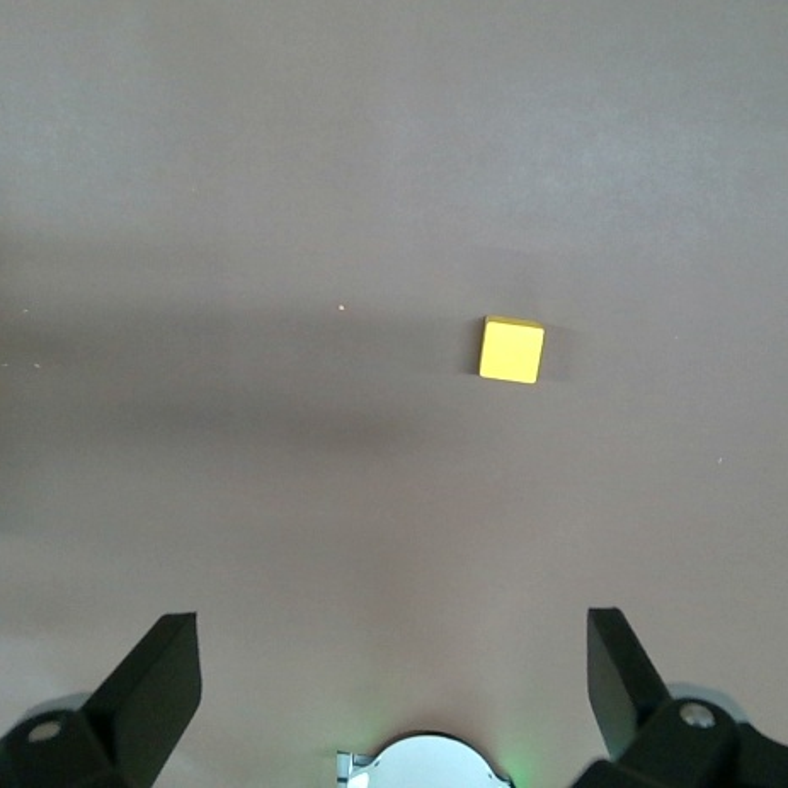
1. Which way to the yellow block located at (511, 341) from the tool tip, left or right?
right
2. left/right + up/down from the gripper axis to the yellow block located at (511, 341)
3.1 inches to the right, then 1.9 inches up
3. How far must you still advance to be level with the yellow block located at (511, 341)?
16.3 inches
